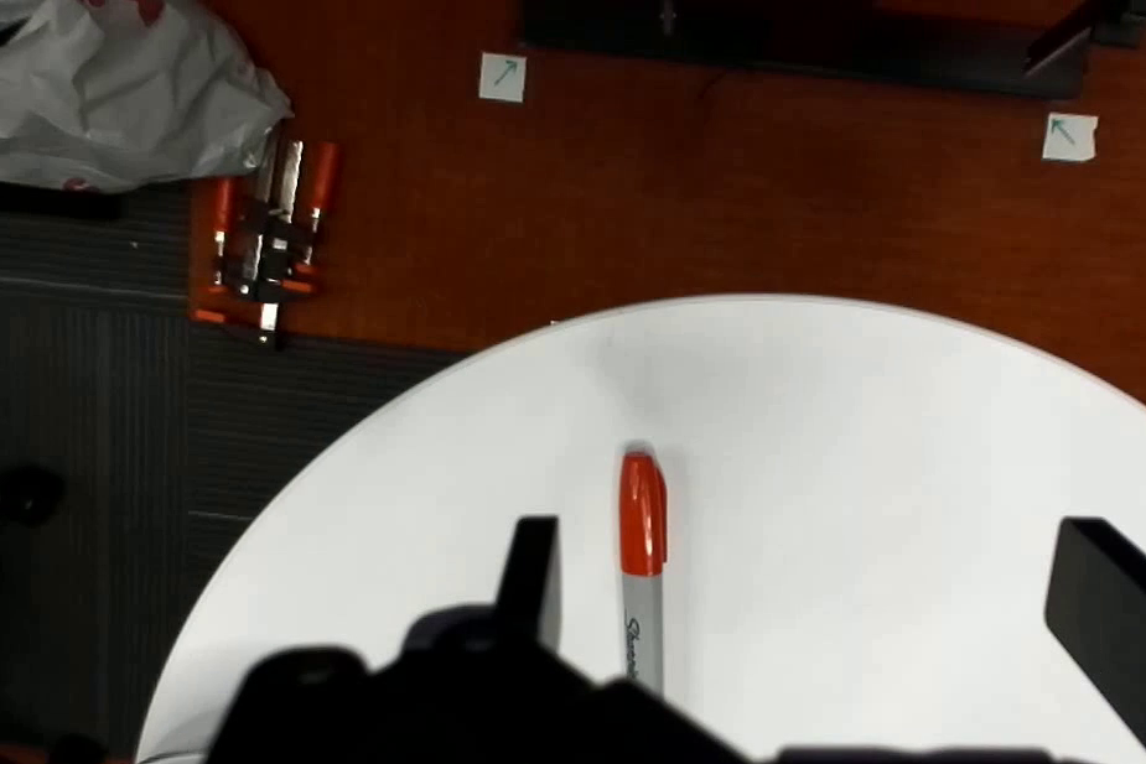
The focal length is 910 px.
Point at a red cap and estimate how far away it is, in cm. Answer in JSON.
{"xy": [643, 493], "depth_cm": 38.5}
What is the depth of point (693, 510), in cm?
40.0
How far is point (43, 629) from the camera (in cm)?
124.2
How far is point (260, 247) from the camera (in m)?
1.07
